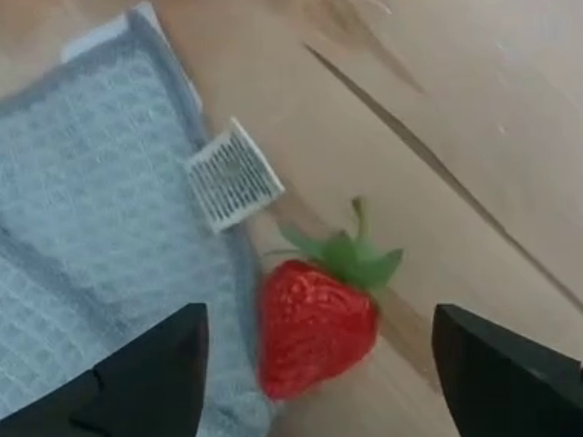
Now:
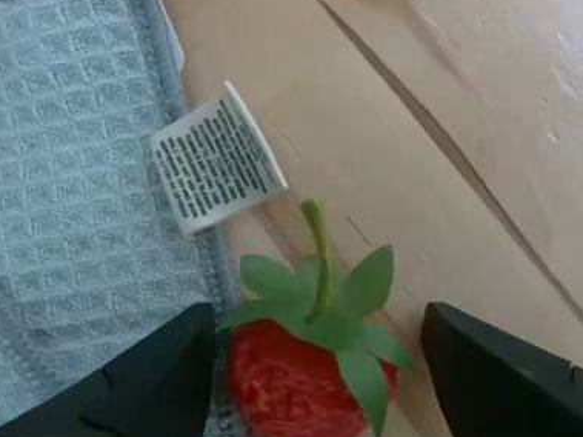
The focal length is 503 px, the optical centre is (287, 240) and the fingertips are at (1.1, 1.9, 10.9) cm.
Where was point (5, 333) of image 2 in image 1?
[98, 328]
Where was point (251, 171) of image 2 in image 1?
[259, 181]
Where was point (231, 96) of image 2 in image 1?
[237, 127]
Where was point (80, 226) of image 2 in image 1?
[140, 241]
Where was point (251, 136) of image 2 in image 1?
[254, 155]
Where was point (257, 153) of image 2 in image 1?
[261, 167]
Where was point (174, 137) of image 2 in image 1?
[201, 162]
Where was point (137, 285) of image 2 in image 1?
[185, 278]
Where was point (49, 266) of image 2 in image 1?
[122, 274]
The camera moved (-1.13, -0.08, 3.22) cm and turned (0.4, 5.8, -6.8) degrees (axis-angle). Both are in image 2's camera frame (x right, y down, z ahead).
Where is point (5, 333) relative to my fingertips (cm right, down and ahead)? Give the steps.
Match in image 1: (98, 328)
Lens distortion: small
With the camera's turn undone = (98, 328) rotated by (-0.4, -5.8, 6.8) degrees = (27, 309)
Parallax in y = 309 - 333 = -24 px
Pixels from centre = 309 - 240 = 69 px
Depth = (focal length * move down - pixels from centre * move ahead) / parallax = (503 * (-0.08) - 69 * 3.22) / (-24) = (-40.24 - 222.18) / (-24) = -262.42 / (-24) = 10.9 cm
Right of the camera = (x - centre x) * depth / focal length = (5 - 287) * 10.9 / 503 = -6.1 cm
Down from the camera = (y - centre y) * depth / focal length = (333 - 240) * 10.9 / 503 = 2.0 cm
From the fingertips = (right, down, depth) - fingertips = (-6.1, 2.0, 10.9) - (1.1, 1.9, 10.9) = (-7.2, 0.1, 0.0) cm
Between the fingers? no
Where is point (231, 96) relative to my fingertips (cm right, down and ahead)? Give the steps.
Match in image 1: (237, 127)
Lens distortion: small
With the camera's turn undone = (237, 127) rotated by (-0.4, -5.8, 6.8) degrees = (199, 121)
Parallax in x = 199 - 231 = -32 px
Pixels from centre = 199 - 287 = -88 px
Depth = (focal length * move right - pixels from centre * move ahead) / parallax = (503 * (-1.13) - (-88) * 3.22) / (-32) = (-568.39 - (-283.36)) / (-32) = -285.03 / (-32) = 8.9 cm
Right of the camera = (x - centre x) * depth / focal length = (231 - 287) * 8.9 / 503 = -1.0 cm
Down from the camera = (y - centre y) * depth / focal length = (96 - 240) * 8.9 / 503 = -2.5 cm
From the fingertips = (right, down, depth) - fingertips = (-1.0, -2.5, 8.9) - (1.1, 1.9, 10.9) = (-2.1, -4.4, -2.0) cm
Between the fingers? no
